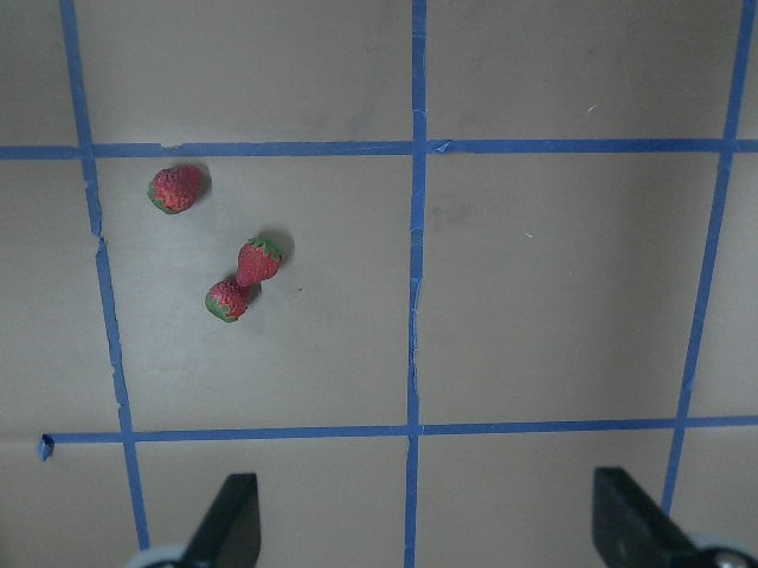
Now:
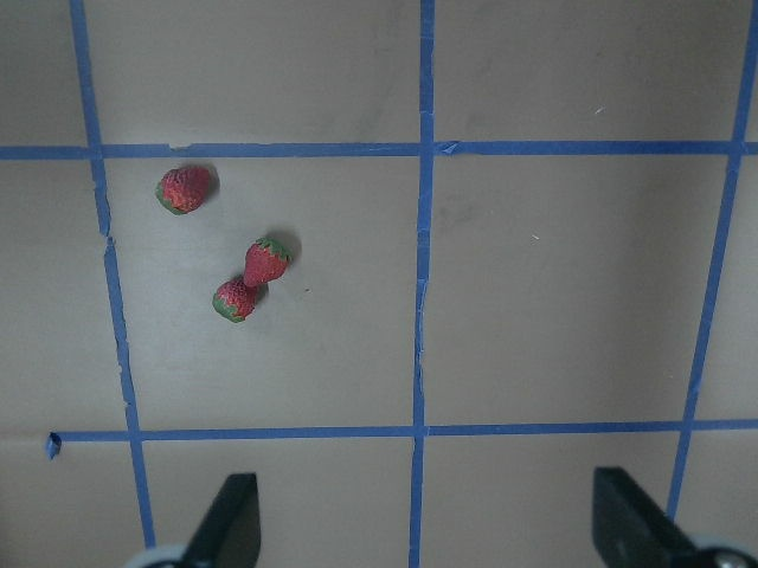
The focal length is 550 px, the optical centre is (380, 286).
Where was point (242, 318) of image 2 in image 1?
[235, 318]
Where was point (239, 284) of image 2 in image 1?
[232, 284]
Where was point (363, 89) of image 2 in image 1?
[355, 88]
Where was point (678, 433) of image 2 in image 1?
[671, 431]
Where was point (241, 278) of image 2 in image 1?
[233, 278]
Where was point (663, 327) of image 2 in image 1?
[657, 324]
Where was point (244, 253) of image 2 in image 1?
[237, 253]
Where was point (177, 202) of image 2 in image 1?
[168, 202]
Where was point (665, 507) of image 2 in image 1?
[661, 505]
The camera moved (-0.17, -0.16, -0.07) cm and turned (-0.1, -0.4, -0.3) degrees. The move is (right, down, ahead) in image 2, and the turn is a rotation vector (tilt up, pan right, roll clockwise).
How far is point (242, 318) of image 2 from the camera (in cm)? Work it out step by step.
In image 1: (235, 318)
Lens distortion: small
Corrected for the turn = (235, 318) rotated by (0.1, 0.4, 0.3) degrees = (239, 316)
Disparity in x = 239 - 242 = -3 px, too small to triangulate
Depth ≈ 41.7 cm
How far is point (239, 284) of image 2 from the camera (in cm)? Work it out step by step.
In image 1: (232, 284)
Lens distortion: small
Corrected for the turn = (232, 284) rotated by (0.1, 0.4, 0.3) degrees = (236, 282)
Disparity in x = 236 - 239 = -3 px, too small to triangulate
Depth ≈ 41.9 cm
